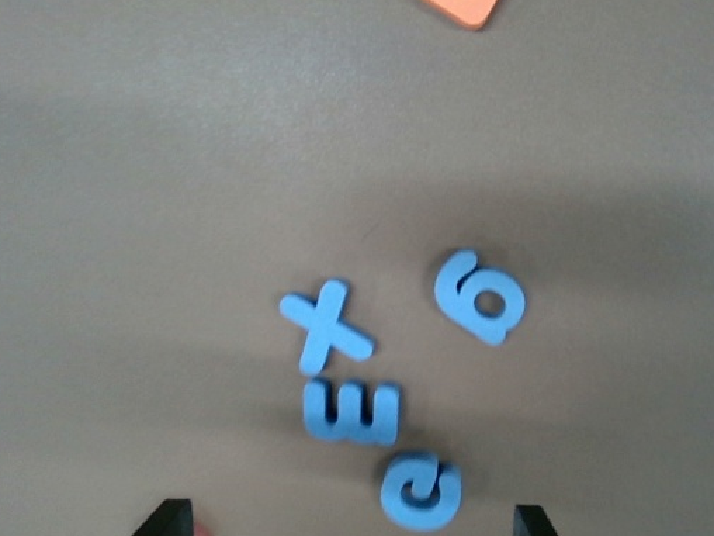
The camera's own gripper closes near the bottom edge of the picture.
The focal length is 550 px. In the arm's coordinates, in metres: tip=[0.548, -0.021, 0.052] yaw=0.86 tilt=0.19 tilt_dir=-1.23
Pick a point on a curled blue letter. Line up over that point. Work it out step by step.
Curled blue letter: at (422, 487)
Where the gripper would land: (374, 449)
Error right in the picture ≈ 0.019 m
Error up in the picture ≈ -0.016 m
Picture right, in the arm's axes = (cos(yaw), sin(yaw)) = (cos(0.86), sin(0.86)) = (0.652, 0.758)
Picture up, in the arm's axes = (-sin(yaw), cos(yaw)) = (-0.758, 0.652)
Move = error right × picture right + error up × picture up = 0.019 × (0.652, 0.758) + (-0.016) × (-0.758, 0.652) = (0.025, 0.004) m
New position = tip + move = (0.548, -0.021) + (0.025, 0.004) = (0.573, -0.017) m
Length of the move = √(0.025² + 0.004²) = 0.025 m
Lined up already (within 0.02 m)? 0.025 ≥ 0.02, so no
